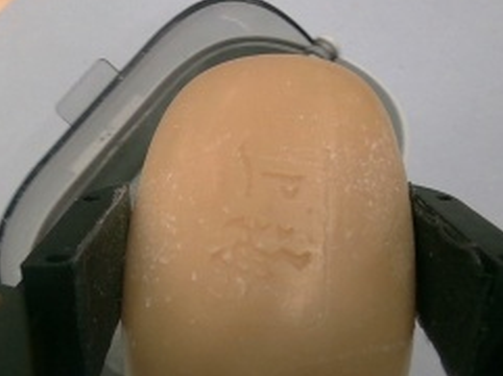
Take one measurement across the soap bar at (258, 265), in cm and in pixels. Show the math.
True size ≈ 5.6 cm
Opposite edges: (126, 265), (412, 265)
Apparent size = 412 − 126 = 286 px
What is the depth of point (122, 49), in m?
0.200
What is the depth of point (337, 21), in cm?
20.3
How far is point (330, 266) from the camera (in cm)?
7.9
